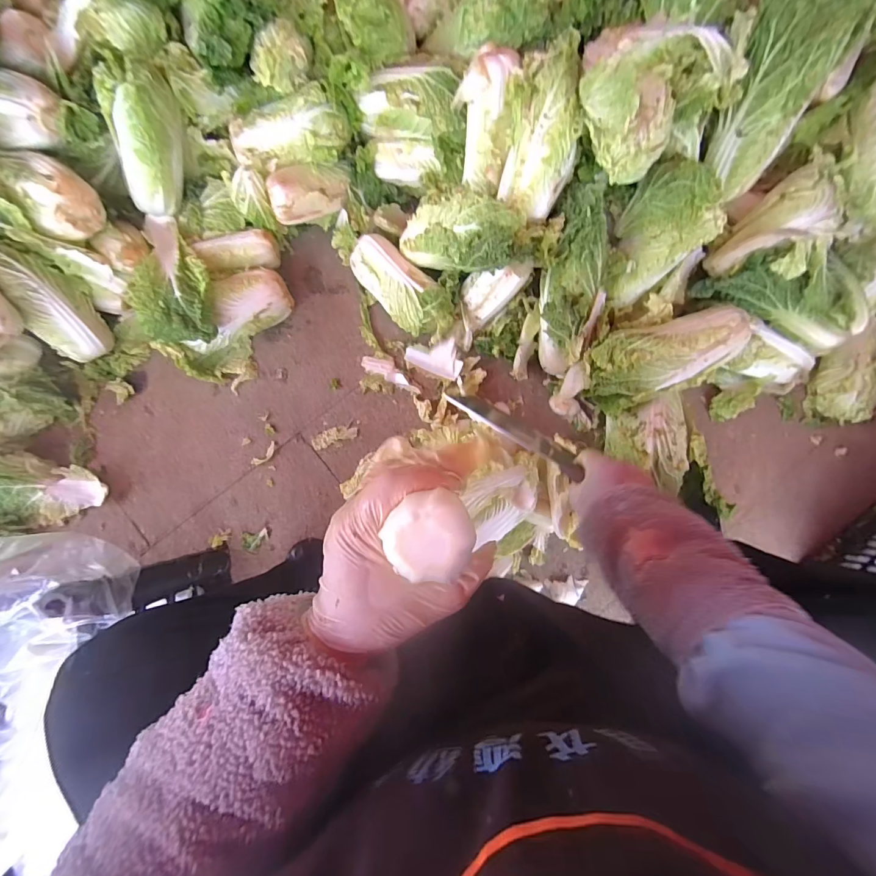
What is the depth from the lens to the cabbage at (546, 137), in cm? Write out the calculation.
Edges: (561, 33), (538, 222)
Actual size across the view ≈ 27.0 cm
Size in the image = √((561 - 538)² + (222 - 33)²) = 190 px
Focal length ≈ 420 px
Distance from the camera = focal length × actual size / size in the image = 420 × 27.0 / 190 = 59.7 cm
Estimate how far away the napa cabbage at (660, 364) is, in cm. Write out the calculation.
Edges: (589, 376), (752, 335)
Actual size across the view ≈ 26.1 cm
Size in the image = √((752 - 589)² + (376 - 335)²) = 168 px
Distance from the camera = focal length × actual size / size in the image = 420 × 26.1 / 168 = 65.2 cm
